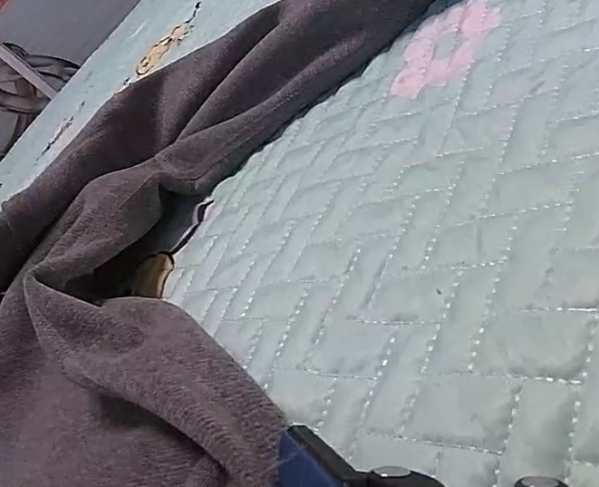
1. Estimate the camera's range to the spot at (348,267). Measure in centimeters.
20.1 cm
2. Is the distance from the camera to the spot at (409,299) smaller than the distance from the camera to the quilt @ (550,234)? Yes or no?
no
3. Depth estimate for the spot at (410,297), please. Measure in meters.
0.172 m
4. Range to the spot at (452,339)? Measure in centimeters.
15.0 cm
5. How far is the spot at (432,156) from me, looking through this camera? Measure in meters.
0.206 m
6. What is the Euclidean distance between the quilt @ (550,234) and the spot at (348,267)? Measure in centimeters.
6.9 cm
